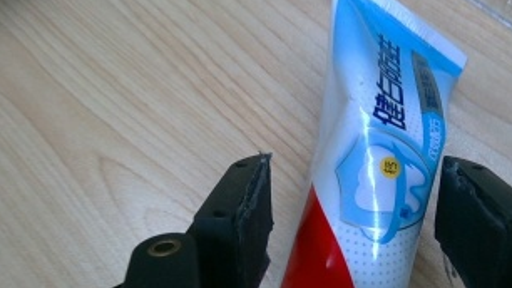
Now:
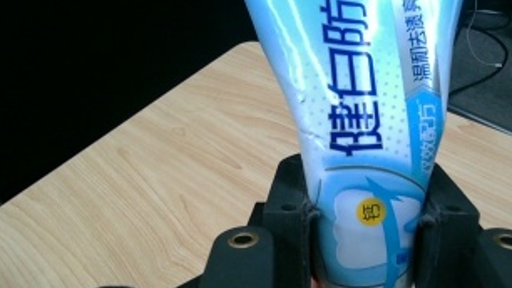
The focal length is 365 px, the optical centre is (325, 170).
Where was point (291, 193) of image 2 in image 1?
on the gripper
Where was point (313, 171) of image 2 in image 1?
moved
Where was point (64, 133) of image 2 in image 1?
out of view
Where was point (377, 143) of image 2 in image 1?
moved
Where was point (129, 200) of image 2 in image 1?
out of view
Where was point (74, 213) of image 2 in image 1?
out of view
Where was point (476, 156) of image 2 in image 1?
out of view
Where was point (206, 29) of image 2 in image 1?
out of view
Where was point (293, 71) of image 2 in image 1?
moved
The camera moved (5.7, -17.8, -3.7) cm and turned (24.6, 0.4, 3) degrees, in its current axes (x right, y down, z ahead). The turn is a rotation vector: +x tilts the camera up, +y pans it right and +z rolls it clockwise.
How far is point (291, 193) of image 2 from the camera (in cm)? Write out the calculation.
Same point in image 1: it moves with the camera, so can't triangulate
Depth by eye ≈ 8.5 cm
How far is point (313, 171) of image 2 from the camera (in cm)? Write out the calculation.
Same point in image 1: it moved, so can't triangulate
Depth by eye ≈ 8.1 cm
